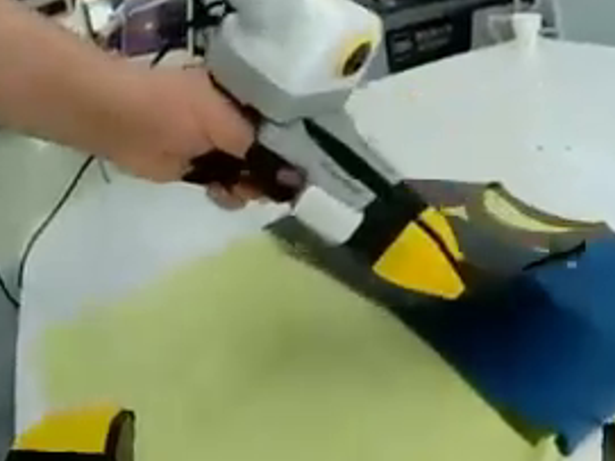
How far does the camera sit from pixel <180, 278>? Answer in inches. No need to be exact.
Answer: 17 inches
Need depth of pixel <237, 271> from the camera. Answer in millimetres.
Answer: 428 millimetres
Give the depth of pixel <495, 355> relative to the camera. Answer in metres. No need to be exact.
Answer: 0.27 metres
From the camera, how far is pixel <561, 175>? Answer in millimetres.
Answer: 433 millimetres
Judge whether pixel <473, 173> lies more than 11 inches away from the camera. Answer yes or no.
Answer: Yes
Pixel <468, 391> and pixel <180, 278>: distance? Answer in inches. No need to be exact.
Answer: 11 inches
